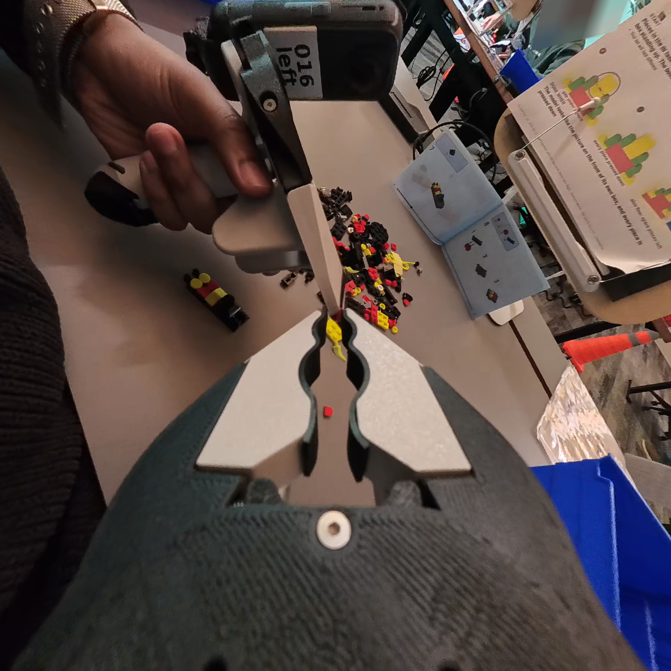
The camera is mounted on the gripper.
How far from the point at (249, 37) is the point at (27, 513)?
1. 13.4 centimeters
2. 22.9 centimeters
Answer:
2.
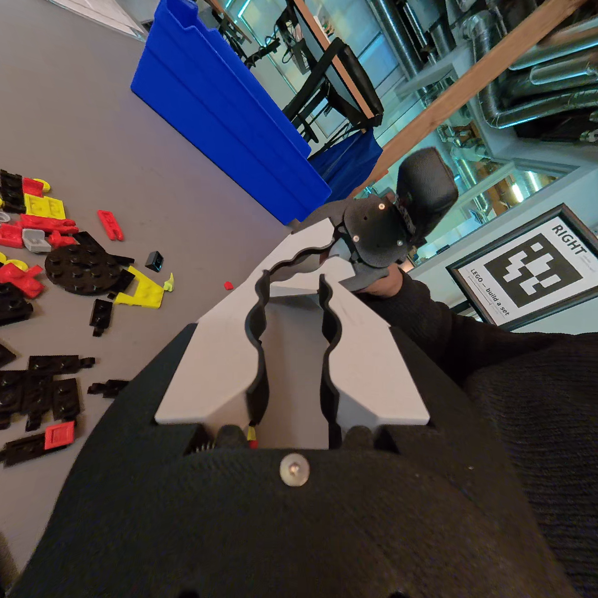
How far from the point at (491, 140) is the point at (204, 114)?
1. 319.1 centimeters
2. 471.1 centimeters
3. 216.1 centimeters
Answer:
2.
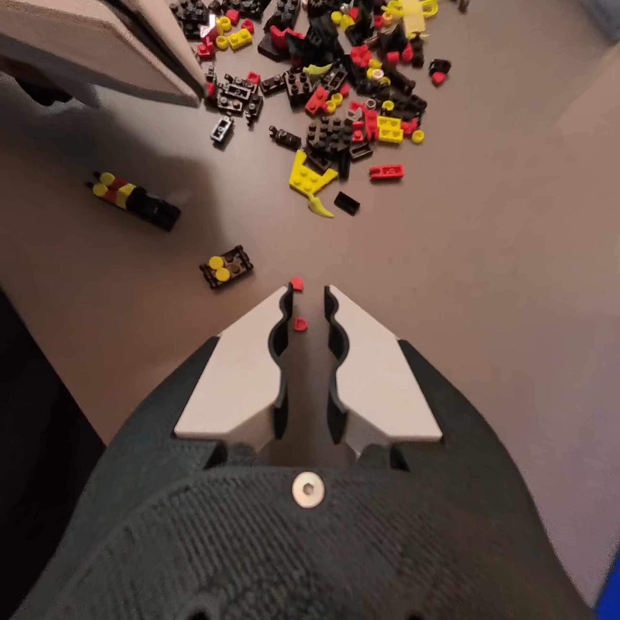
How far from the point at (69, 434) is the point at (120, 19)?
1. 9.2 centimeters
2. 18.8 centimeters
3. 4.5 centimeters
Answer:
2.
